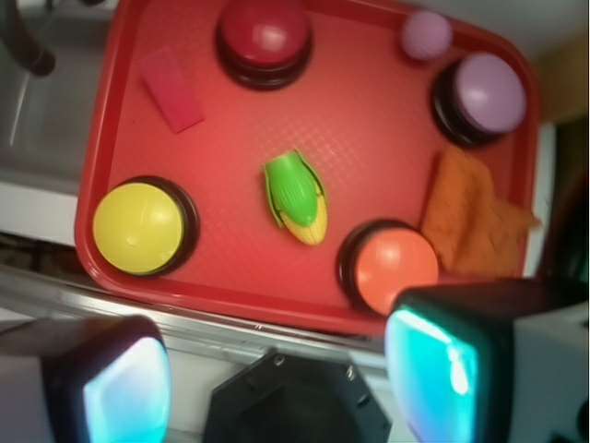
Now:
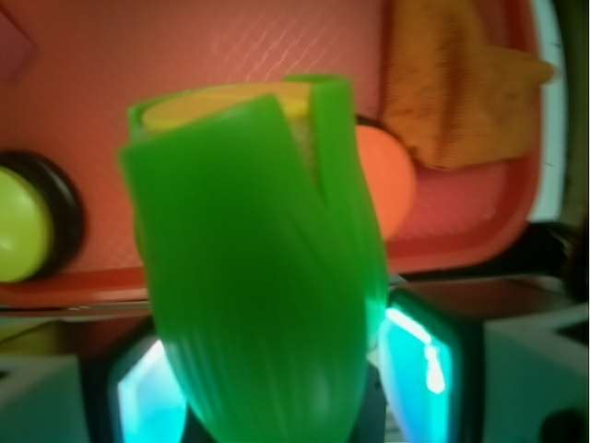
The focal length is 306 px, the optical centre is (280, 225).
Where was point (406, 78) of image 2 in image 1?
[440, 209]
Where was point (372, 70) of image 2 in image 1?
[419, 197]
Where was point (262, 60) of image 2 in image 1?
[352, 173]
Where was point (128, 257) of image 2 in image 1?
[221, 279]
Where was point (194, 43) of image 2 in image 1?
[313, 151]
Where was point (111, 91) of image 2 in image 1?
[249, 164]
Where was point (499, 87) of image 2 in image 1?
[499, 228]
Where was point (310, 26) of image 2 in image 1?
[386, 160]
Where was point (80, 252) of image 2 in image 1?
[183, 265]
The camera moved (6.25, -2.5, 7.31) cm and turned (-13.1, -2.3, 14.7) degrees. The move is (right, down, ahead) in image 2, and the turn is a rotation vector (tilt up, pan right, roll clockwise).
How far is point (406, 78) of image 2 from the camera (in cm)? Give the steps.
In image 1: (440, 209)
Lens distortion: small
Without the rotation = (440, 209) rotated by (13.1, 2.3, -14.7) degrees = (446, 90)
Parallax in x = 446 - 406 = 40 px
Pixels from centre = 446 - 280 = 166 px
Depth = (focal length * move right - pixels from centre * move ahead) / parallax = (306 * 6.25 - 166 * 7.31) / 40 = (1912.5 - 1213.46) / 40 = 699.04 / 40 = 17.5 cm
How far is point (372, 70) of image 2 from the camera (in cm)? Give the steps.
In image 1: (419, 197)
Lens distortion: small
Without the rotation = (419, 197) rotated by (13.1, 2.3, -14.7) degrees = (421, 83)
Parallax in x = 421 - 372 = 49 px
Pixels from centre = 421 - 280 = 141 px
Depth = (focal length * move right - pixels from centre * move ahead) / parallax = (306 * 6.25 - 141 * 7.31) / 49 = (1912.5 - 1030.71) / 49 = 881.79 / 49 = 18.0 cm
